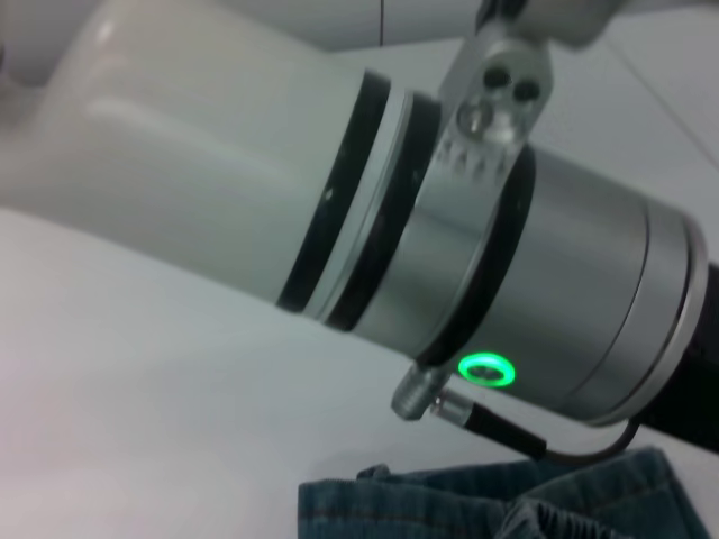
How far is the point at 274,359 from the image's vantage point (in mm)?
382

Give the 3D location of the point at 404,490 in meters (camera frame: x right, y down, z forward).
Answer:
(0.018, 0.100, 0.312)

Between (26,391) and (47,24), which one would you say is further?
(47,24)

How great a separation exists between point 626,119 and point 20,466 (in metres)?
0.475

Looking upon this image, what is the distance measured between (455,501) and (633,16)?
1.716 feet

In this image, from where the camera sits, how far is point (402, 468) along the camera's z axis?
33.6cm

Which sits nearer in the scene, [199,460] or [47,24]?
[199,460]

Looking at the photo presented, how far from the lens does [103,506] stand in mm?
321

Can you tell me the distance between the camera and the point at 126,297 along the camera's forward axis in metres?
0.410

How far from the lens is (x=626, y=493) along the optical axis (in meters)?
0.325

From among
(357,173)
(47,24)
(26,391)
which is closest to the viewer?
(357,173)

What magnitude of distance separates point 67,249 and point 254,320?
13.4cm

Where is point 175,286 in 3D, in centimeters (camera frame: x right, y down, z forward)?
(-11.7, 1.0, 41.8)

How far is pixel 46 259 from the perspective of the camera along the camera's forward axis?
1.400 feet

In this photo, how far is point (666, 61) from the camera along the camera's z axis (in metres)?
0.593

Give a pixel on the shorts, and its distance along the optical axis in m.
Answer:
(494, 505), 0.312 m

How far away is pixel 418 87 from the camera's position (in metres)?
0.568

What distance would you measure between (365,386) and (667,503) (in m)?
0.157
